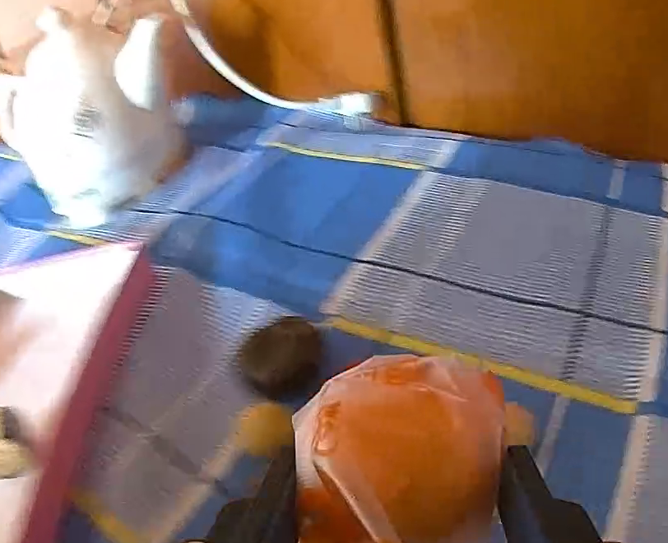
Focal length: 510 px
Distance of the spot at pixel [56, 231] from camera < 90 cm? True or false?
true
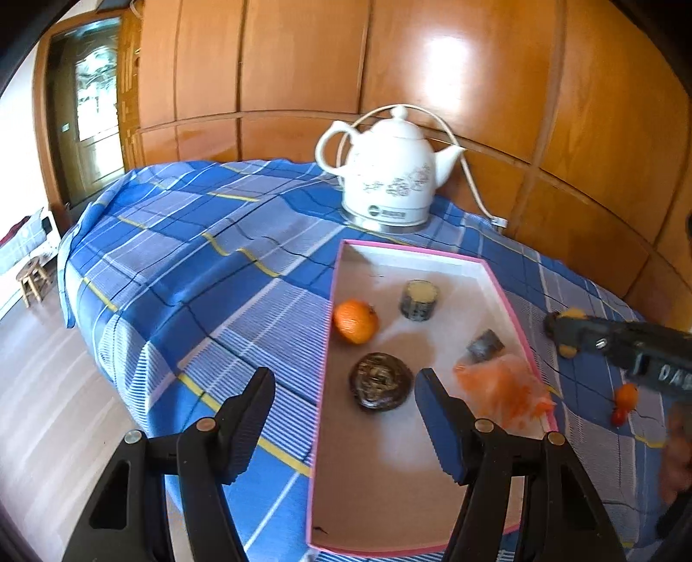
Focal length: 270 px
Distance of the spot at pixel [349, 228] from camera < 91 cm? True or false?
true
